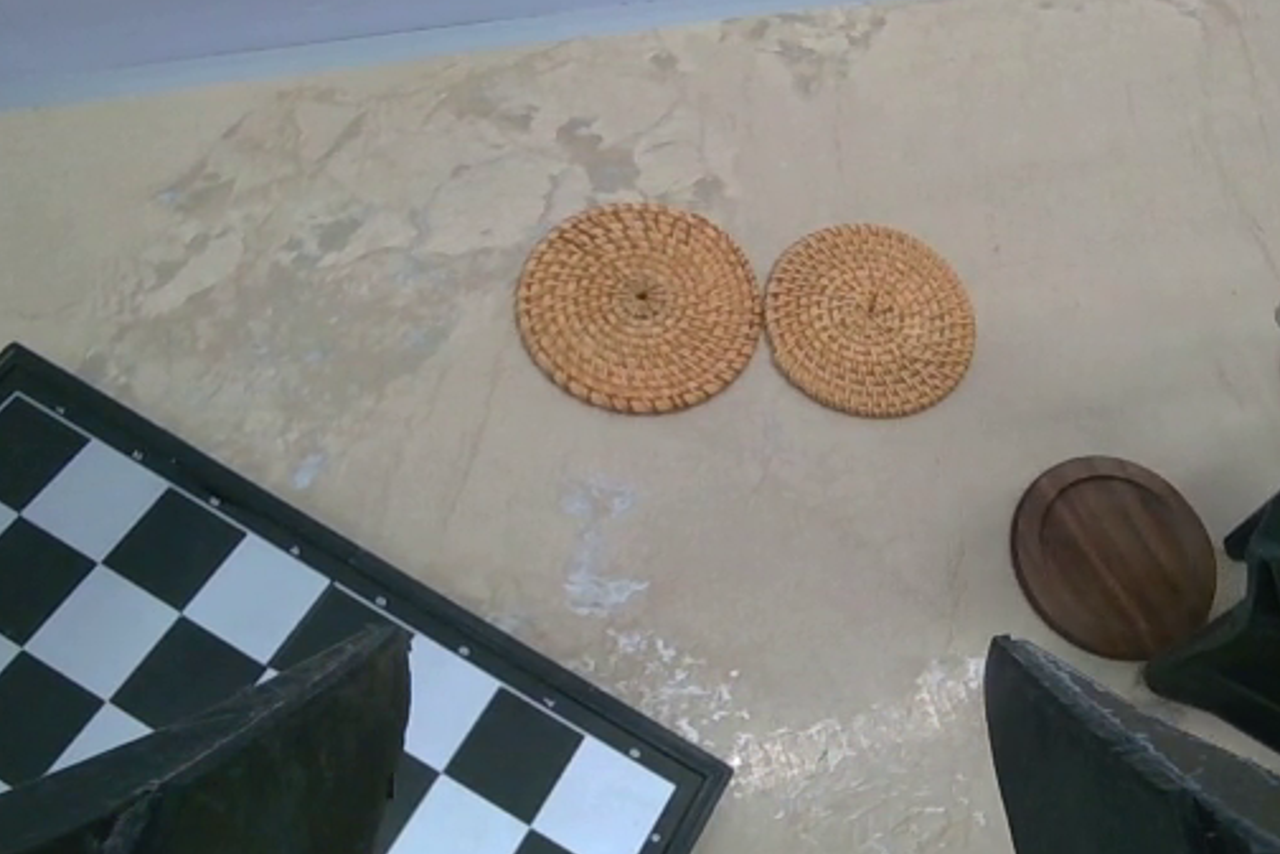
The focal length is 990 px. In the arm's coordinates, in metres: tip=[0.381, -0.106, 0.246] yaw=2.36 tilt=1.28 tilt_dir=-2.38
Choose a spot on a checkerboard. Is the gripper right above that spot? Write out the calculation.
Checkerboard: at (115, 583)
Where the gripper would land: (656, 825)
Gap right in the image ≈ -0.191 m
Gap up in the image ≈ 0.076 m
Image right, in the arm's axes = (cos(yaw), sin(yaw)) = (cos(2.36), sin(2.36)) = (-0.710, 0.704)
Image up, in the arm's axes = (-sin(yaw), cos(yaw)) = (-0.704, -0.710)
Move = gap right · image right + gap up · image up = -0.191 · (-0.710, 0.704) + 0.076 · (-0.704, -0.710) = (0.082, -0.188) m
New position = tip + move = (0.381, -0.106) + (0.082, -0.188) = (0.463, -0.294) m
Distance to move = √(0.082² + (-0.188)²) = 0.205 m
Lined up (within 0.02 m)? 0.205 ≥ 0.02, so no
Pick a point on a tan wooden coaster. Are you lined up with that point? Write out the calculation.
Tan wooden coaster: at (641, 308)
Where the gripper would land: (656, 825)
Gap right in the image ≈ -0.015 m
Gap up in the image ≈ 0.216 m
Image right, in the arm's axes = (cos(yaw), sin(yaw)) = (cos(2.36), sin(2.36)) = (-0.710, 0.704)
Image up, in the arm's axes = (-sin(yaw), cos(yaw)) = (-0.704, -0.710)
Move = gap right · image right + gap up · image up = -0.015 · (-0.710, 0.704) + 0.216 · (-0.704, -0.710) = (-0.141, -0.164) m
New position = tip + move = (0.381, -0.106) + (-0.141, -0.164) = (0.240, -0.270) m
Distance to move = √((-0.141)² + (-0.164)²) = 0.216 m
Lined up (within 0.02 m)? 0.216 ≥ 0.02, so no
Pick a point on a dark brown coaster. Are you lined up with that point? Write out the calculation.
Dark brown coaster: at (1108, 545)
Where the gripper would land: (656, 825)
Gap right in the image ≈ 0.186 m
Gap up in the image ≈ 0.117 m
Image right, in the arm's axes = (cos(yaw), sin(yaw)) = (cos(2.36), sin(2.36)) = (-0.710, 0.704)
Image up, in the arm's axes = (-sin(yaw), cos(yaw)) = (-0.704, -0.710)
Move = gap right · image right + gap up · image up = 0.186 · (-0.710, 0.704) + 0.117 · (-0.704, -0.710) = (-0.214, 0.048) m
New position = tip + move = (0.381, -0.106) + (-0.214, 0.048) = (0.167, -0.058) m
Distance to move = √((-0.214)² + 0.048²) = 0.219 m
Lined up (within 0.02 m)? 0.219 ≥ 0.02, so no
